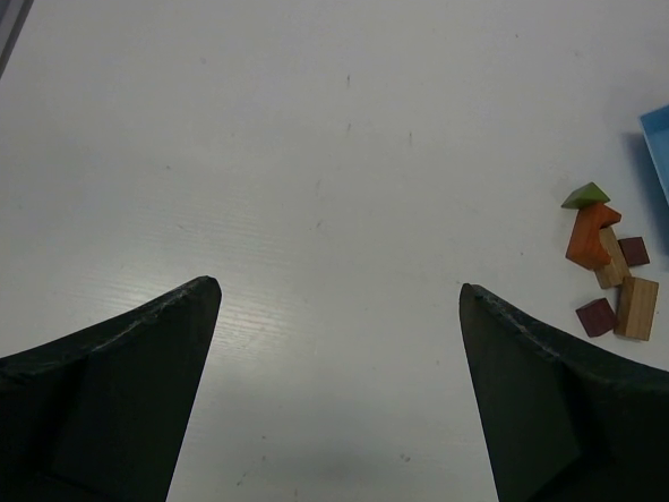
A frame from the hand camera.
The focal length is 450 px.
In the image, the sideways direction away from the tan wood block near (637, 301) for the gripper is left.
The move from the tan wood block near (637, 301) to the reddish-brown block near (597, 315) in camera left/right, up/down and forward/back is 4.1 cm left, 1.3 cm down and 0.1 cm back.
